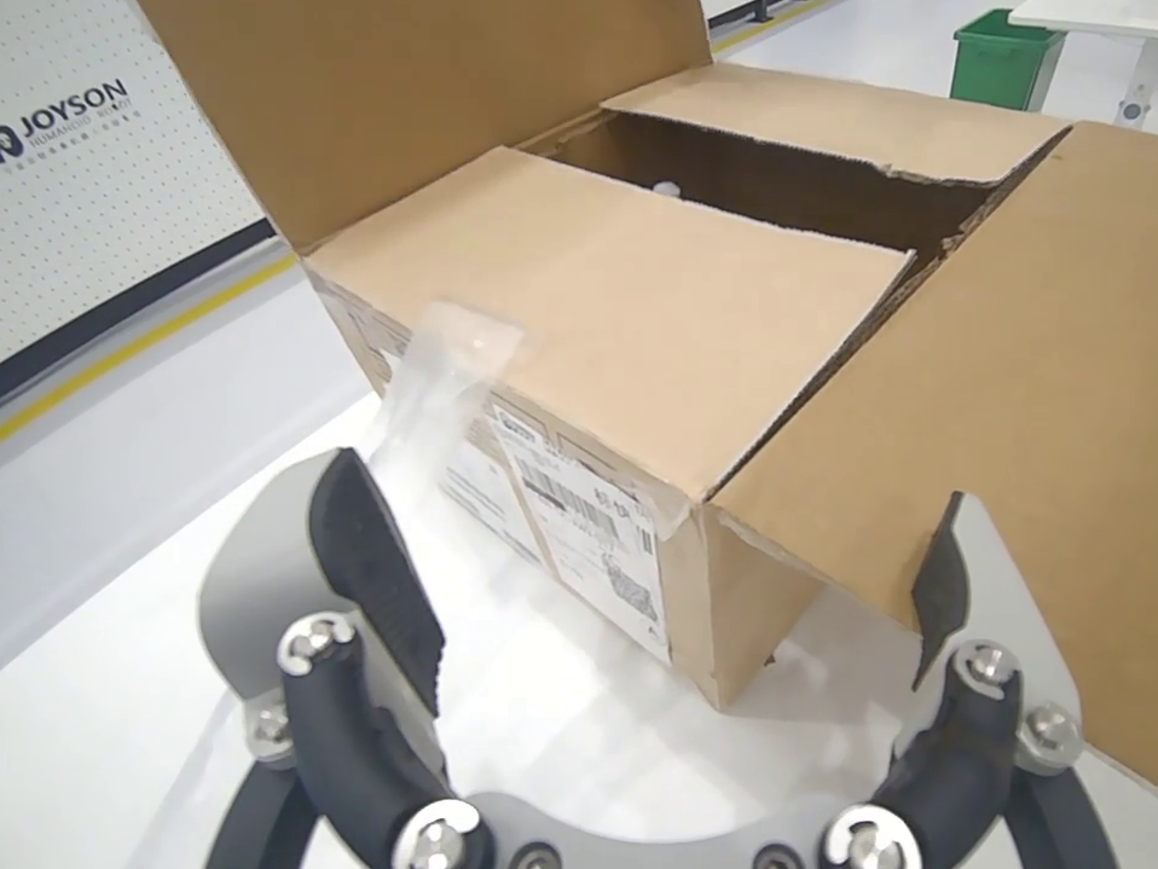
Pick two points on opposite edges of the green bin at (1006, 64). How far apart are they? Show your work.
Real size ≈ 27.4 cm
Opposite edges: (956, 50), (1055, 67)
Size in the image = √((1055 − 956)² + (67 − 50)²) = 100 px
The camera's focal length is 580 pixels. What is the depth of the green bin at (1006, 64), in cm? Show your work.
Distance from the camera = focal length × real size / size in the image = 580 × 27.4 / 100 = 158.9 cm
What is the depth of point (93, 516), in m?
1.294
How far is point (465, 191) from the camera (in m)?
0.275
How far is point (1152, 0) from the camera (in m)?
1.108
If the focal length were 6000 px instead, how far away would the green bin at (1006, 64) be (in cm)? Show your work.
Distance from the camera = focal length × real size / size in the image = 6000 × 27.4 / 100 = 1644.0 cm
